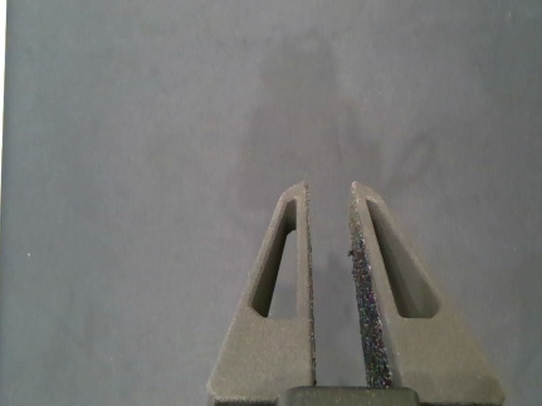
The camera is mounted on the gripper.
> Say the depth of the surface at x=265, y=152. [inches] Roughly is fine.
Approx. 13 in.
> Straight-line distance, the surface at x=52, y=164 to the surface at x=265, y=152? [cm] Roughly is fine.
Approx. 17 cm.
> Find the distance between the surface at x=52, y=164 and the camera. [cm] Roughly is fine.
Approx. 34 cm.
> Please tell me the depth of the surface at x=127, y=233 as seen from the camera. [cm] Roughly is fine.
Approx. 33 cm.
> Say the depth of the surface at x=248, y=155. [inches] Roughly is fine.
Approx. 13 in.
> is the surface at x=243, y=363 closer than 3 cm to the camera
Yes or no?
No.
